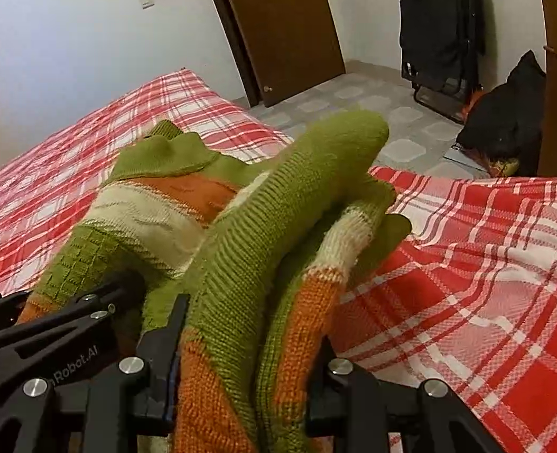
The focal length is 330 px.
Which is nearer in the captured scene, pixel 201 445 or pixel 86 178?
pixel 201 445

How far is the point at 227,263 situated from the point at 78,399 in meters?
0.057

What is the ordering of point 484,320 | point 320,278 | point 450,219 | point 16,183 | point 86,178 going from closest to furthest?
point 320,278 < point 484,320 < point 450,219 < point 86,178 < point 16,183

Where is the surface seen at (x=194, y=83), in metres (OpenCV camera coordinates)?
(-0.250, -0.442, 0.912)

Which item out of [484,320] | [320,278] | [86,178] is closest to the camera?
[320,278]

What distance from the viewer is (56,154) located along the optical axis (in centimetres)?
76.8

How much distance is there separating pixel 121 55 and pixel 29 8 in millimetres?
817

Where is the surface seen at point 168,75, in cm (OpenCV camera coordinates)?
(-41.6, -59.4, 113.2)

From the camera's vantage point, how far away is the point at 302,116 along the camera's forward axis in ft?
6.789

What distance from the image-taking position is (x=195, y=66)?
2139mm

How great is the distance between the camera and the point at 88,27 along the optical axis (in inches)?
64.22

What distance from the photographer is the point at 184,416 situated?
67mm

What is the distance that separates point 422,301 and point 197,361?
17.1 centimetres

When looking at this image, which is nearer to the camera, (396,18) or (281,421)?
(281,421)

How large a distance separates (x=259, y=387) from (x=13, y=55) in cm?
252.2

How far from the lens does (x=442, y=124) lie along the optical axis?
5.126 ft

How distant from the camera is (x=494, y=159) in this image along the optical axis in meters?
1.108

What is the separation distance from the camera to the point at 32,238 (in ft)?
1.347

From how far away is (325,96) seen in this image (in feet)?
7.359

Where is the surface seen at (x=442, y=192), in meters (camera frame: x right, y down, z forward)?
(0.183, -0.035, 0.326)

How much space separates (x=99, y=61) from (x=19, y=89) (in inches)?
24.65

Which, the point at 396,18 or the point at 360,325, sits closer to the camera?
the point at 360,325

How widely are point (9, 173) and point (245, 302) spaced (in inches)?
48.12
